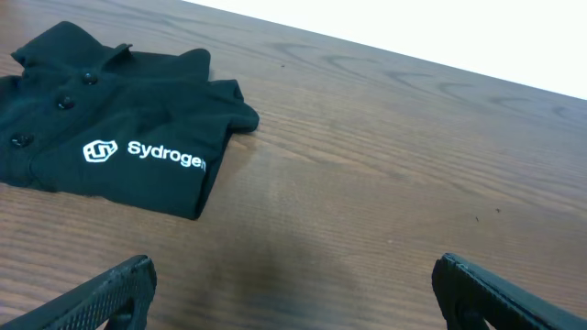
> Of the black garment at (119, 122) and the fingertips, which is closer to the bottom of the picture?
The fingertips
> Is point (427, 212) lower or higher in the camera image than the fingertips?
Higher
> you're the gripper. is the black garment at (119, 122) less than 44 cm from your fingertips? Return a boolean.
True
